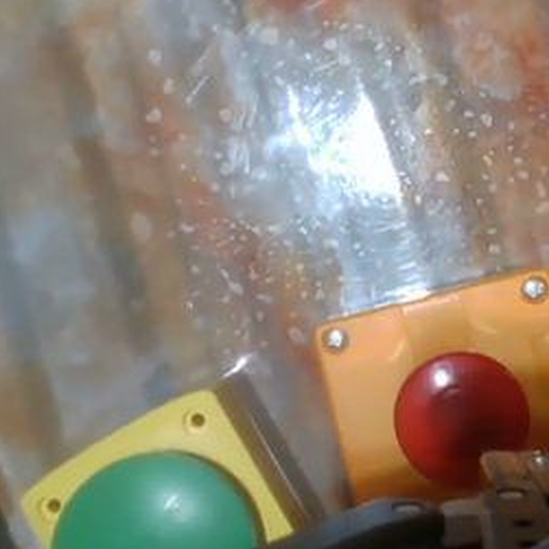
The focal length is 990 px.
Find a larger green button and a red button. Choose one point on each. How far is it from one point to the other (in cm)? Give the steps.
Larger green button: at (156, 523), depth ≈ 28.7 cm
Red button: at (462, 403), depth ≈ 28.8 cm
Gap in the image plane ≈ 9.5 cm
Depth gap = 28.8 - 28.7 = 0.1 cm
Distance = √(gap in the image plane² + depth gap²) = √(9.5² + 0.1²) = 9.5 cm
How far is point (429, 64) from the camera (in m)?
0.375
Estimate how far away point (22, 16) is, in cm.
38.1
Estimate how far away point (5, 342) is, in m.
0.380
